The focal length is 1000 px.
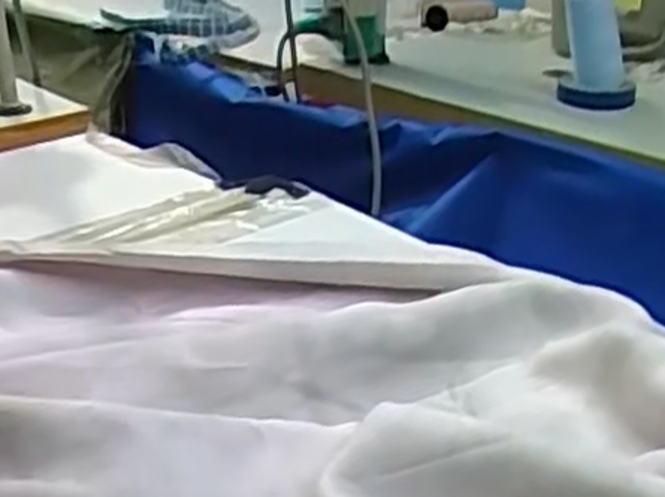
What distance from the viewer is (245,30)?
52.47 inches

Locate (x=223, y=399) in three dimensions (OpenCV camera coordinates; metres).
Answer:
(-0.049, 0.068, 0.454)

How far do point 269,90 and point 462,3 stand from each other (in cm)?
31.6

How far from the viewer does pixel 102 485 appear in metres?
0.378

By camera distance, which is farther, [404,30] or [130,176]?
[404,30]

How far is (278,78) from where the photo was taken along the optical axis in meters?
1.133

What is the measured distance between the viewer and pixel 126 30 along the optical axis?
53.28 inches

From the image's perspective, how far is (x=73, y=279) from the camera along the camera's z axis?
61.8 centimetres

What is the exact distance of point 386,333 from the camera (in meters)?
0.520

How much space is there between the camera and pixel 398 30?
1.308 meters

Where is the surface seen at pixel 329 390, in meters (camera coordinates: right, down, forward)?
(-0.001, 0.071, 0.497)

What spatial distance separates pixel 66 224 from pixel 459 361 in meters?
0.325

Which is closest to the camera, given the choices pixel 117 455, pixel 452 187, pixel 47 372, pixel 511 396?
pixel 117 455

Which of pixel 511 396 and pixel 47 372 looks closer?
pixel 47 372

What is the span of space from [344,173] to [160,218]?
0.385 metres

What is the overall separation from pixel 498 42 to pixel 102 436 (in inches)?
37.47

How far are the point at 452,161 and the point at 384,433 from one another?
56.6 centimetres

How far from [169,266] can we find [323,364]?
170 millimetres

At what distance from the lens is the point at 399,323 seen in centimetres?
52.9

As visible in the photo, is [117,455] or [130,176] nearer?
[117,455]

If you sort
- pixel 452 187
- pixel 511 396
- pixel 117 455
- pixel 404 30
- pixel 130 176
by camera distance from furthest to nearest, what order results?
1. pixel 404 30
2. pixel 452 187
3. pixel 130 176
4. pixel 511 396
5. pixel 117 455

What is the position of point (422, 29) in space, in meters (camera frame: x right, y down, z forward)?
(0.119, -0.292, 1.333)

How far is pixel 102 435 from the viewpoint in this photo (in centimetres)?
40.5
